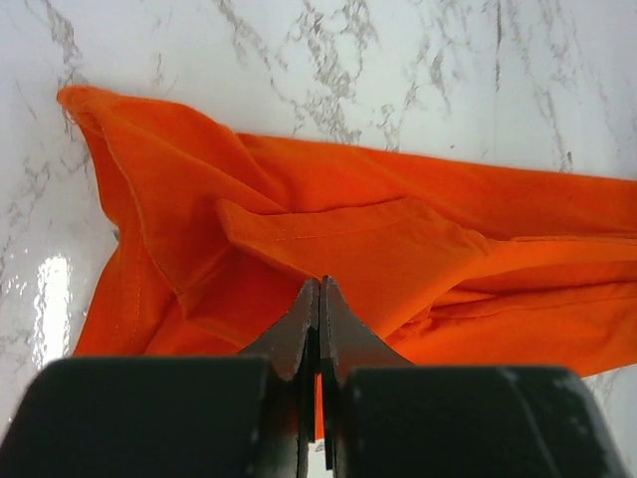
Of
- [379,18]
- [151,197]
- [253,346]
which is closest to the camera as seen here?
[253,346]

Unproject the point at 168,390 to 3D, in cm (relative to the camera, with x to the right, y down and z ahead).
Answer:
(-1.3, 1.2, 3.2)

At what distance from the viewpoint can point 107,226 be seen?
216 mm

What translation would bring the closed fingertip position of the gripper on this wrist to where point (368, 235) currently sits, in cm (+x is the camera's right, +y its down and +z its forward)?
(3.3, -2.2, 13.0)

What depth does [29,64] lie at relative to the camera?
0.20 meters

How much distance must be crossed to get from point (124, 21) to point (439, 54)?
0.778ft

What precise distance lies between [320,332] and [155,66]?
0.21 m

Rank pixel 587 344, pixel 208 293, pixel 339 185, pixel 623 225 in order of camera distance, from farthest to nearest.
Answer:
pixel 623 225
pixel 587 344
pixel 339 185
pixel 208 293

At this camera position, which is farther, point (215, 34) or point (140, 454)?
point (215, 34)

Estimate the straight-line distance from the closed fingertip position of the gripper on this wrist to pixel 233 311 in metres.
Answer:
0.09

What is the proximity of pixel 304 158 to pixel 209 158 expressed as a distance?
0.199 feet

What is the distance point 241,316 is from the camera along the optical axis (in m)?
0.22

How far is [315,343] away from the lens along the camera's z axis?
94 millimetres

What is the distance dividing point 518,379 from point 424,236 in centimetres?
26.5

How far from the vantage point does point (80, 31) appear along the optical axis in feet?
0.69

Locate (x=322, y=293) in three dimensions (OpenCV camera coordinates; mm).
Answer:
(0, 17, 130)

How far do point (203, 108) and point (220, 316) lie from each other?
127 mm

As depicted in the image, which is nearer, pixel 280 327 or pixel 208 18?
pixel 280 327

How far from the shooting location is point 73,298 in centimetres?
20.9

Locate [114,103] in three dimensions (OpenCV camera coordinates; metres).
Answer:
(-0.110, -0.073, 0.204)

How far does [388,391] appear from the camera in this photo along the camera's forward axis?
32 millimetres

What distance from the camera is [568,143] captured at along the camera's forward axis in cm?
40.3

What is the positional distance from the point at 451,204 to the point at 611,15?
0.34 metres

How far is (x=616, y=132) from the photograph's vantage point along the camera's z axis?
0.44 meters

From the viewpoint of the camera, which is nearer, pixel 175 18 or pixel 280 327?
pixel 280 327

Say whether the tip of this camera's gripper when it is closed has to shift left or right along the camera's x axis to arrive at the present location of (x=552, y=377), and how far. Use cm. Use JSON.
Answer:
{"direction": "right", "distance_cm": 2.1}

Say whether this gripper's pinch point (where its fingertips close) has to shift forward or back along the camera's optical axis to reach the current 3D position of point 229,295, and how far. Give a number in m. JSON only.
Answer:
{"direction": "forward", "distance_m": 0.078}
